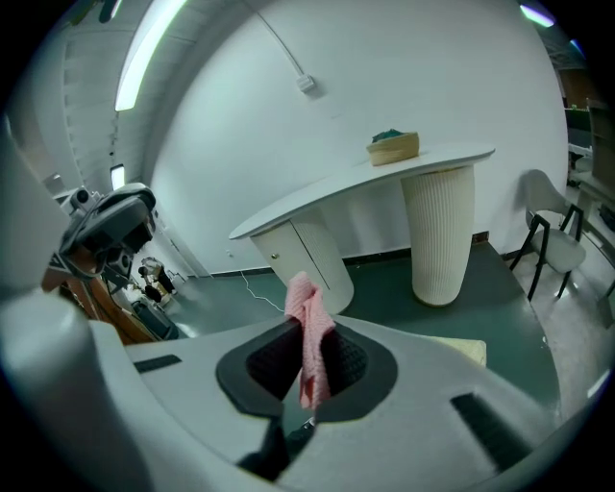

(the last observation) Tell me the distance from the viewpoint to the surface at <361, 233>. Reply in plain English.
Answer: I'd say 105.2 cm.
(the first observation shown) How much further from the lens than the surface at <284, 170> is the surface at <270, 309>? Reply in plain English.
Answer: Around 25.4 cm deeper.
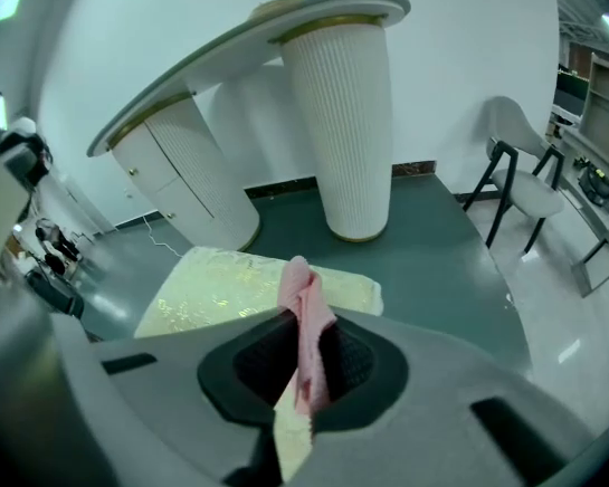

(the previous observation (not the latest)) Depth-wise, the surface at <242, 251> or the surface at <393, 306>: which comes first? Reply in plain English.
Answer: The nearer one is the surface at <393, 306>.
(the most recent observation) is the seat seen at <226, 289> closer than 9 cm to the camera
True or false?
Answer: false
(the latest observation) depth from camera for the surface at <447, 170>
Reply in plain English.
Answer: Approximately 81.9 cm.
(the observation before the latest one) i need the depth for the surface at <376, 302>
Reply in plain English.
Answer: About 85.3 cm.
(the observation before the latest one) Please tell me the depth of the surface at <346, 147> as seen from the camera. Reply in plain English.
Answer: Roughly 76.1 cm from the viewpoint.
